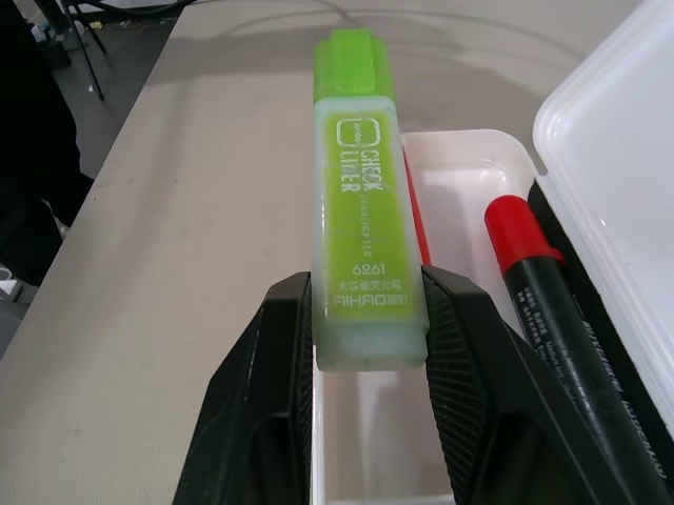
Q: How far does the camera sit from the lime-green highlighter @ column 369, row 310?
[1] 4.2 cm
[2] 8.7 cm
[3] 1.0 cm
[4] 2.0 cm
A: [2]
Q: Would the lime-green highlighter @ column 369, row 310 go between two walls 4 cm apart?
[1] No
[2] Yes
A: [2]
